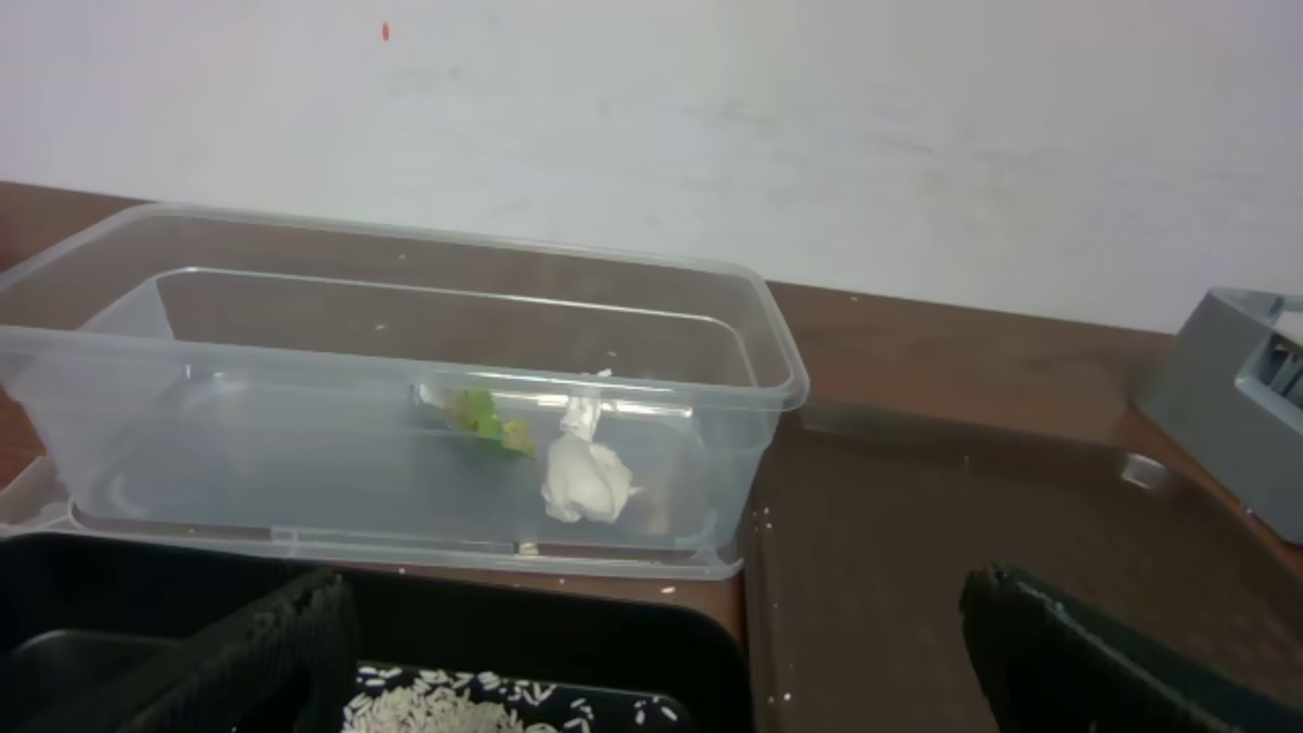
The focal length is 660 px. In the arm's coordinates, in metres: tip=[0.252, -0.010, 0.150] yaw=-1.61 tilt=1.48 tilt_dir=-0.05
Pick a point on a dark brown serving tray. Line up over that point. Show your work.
Dark brown serving tray: at (902, 499)
Where the gripper would land: below the picture
Error right in the picture ≈ 0.169 m
Error up in the picture ≈ 0.221 m
Picture right, in the arm's axes = (cos(yaw), sin(yaw)) = (cos(-1.61), sin(-1.61)) = (-0.039, -0.999)
Picture up, in the arm's axes = (-sin(yaw), cos(yaw)) = (0.999, -0.039)
Move = error right × picture right + error up × picture up = 0.169 × (-0.039, -0.999) + 0.221 × (0.999, -0.039) = (0.214, -0.177) m
Goal = tip + move = (0.252, -0.010) + (0.214, -0.177) = (0.466, -0.187) m
Distance to move = √(0.214² + (-0.177)²) = 0.278 m
Lined up to begin with (within 0.02 m)? 0.278 ≥ 0.02, so no
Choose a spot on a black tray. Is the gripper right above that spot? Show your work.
Black tray: at (106, 597)
Where the gripper would land: below the picture
Error right in the picture ≈ -0.180 m
Error up in the picture ≈ 0.098 m
Picture right, in the arm's axes = (cos(yaw), sin(yaw)) = (cos(-1.61), sin(-1.61)) = (-0.039, -0.999)
Picture up, in the arm's axes = (-sin(yaw), cos(yaw)) = (0.999, -0.039)
Move = error right × picture right + error up × picture up = -0.180 × (-0.039, -0.999) + 0.098 × (0.999, -0.039) = (0.105, 0.176) m
Goal = tip + move = (0.252, -0.010) + (0.105, 0.176) = (0.357, 0.166) m
Distance to move = √(0.105² + 0.176²) = 0.205 m
Lined up (within 0.02 m)? 0.205 ≥ 0.02, so no
